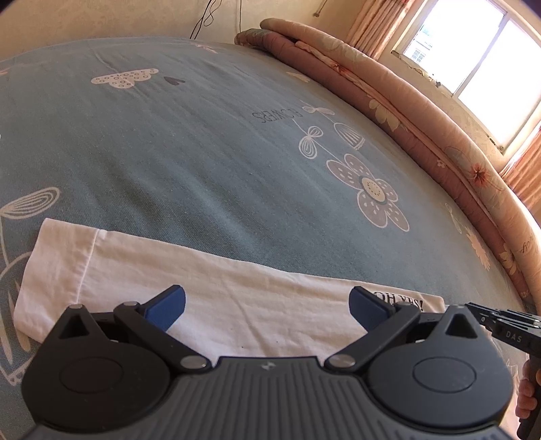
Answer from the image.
Tell me which of the surface at (312, 321) and the surface at (127, 90) sits nearer to the lens. -> the surface at (312, 321)
Tell me which of the surface at (115, 316) and the surface at (242, 312) sits nearer to the lens. -> the surface at (115, 316)
Tell me which of the surface at (124, 140) and the surface at (128, 304) sits nearer to the lens. -> the surface at (128, 304)
